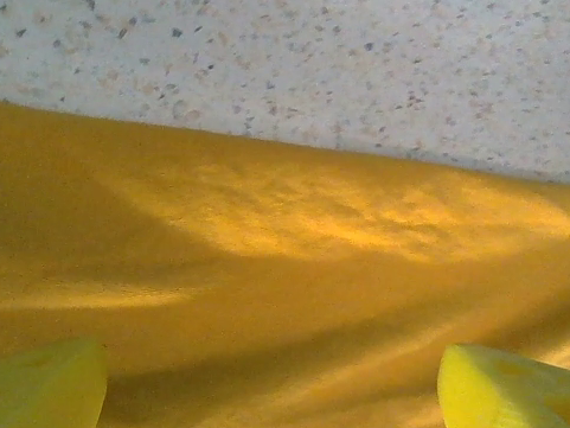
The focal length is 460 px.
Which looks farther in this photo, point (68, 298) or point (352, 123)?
point (352, 123)

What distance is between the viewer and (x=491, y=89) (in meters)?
0.207

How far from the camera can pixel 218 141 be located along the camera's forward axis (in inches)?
5.73

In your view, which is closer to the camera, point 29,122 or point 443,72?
point 29,122

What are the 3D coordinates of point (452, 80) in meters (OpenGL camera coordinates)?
(0.070, 0.056, -0.195)

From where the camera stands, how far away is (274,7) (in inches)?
5.98

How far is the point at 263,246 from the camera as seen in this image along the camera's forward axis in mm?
155

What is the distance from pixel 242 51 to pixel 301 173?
0.149ft

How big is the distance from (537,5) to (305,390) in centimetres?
20.3

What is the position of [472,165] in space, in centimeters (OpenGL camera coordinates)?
(8.2, 2.1, -20.5)

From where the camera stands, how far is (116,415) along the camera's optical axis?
0.133m

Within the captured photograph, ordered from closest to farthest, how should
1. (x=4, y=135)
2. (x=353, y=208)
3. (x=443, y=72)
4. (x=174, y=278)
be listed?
(x=4, y=135) < (x=174, y=278) < (x=353, y=208) < (x=443, y=72)

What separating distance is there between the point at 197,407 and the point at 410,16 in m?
0.162

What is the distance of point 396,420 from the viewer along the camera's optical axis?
18.5 cm

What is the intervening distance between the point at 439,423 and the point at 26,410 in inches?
6.76

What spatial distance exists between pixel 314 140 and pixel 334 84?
0.072 ft

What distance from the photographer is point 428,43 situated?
0.611 feet

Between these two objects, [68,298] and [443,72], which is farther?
[443,72]

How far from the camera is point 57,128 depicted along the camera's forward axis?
122 mm

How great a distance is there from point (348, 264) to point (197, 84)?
0.083 meters

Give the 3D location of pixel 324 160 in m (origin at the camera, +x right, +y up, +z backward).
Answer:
(0.014, 0.019, -0.165)

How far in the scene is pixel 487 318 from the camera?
0.211 meters

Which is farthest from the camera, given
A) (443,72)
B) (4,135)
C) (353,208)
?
(443,72)
